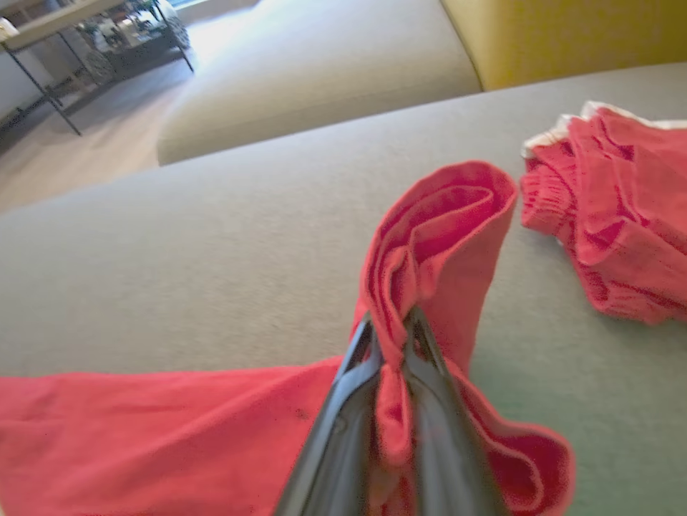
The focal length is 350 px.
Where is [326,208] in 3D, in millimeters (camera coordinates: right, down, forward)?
(-12, -37, 281)

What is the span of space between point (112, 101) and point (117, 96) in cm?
8.5

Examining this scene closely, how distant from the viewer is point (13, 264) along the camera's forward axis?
0.381 metres

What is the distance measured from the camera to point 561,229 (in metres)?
0.182

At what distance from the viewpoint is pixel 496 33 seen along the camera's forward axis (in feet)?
1.558

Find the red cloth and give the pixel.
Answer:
(430, 236)

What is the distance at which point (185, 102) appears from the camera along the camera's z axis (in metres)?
0.679

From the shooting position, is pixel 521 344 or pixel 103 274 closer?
pixel 521 344

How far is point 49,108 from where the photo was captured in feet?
8.442

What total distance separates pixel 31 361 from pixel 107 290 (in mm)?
68

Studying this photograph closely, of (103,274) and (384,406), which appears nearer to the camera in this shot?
(384,406)

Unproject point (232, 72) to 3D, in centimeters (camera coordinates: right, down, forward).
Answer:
(-19.9, -33.8, 69.8)

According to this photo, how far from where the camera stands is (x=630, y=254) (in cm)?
13.8

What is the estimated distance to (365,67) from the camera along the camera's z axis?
574 millimetres

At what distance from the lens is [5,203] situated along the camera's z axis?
1640mm

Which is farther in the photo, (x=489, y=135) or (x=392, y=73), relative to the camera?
(x=392, y=73)

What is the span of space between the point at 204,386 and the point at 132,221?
23.2 cm

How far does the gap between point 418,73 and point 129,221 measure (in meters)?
0.445
